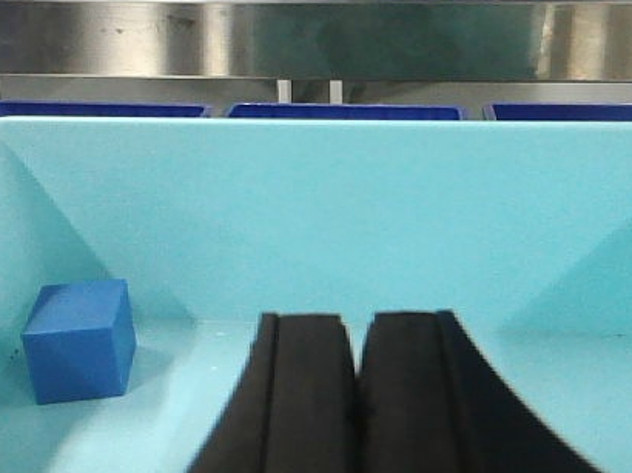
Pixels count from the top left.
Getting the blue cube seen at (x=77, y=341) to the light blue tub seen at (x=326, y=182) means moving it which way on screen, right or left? right
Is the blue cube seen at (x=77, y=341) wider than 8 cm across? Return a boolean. false
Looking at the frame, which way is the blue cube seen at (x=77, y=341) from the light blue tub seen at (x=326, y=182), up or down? down
